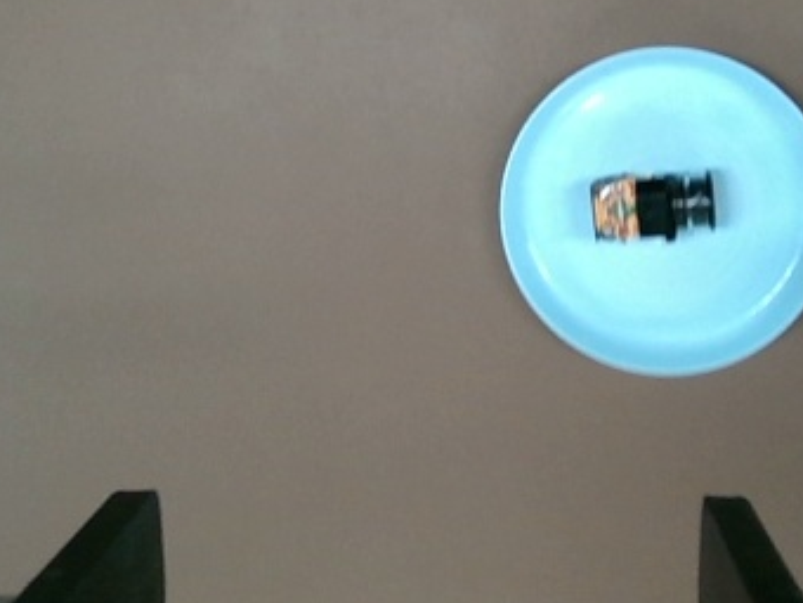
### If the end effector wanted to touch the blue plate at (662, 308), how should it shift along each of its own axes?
4.4 inches to the right, then 1.3 inches down, then 14.5 inches forward.

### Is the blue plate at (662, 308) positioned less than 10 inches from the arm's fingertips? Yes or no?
No.

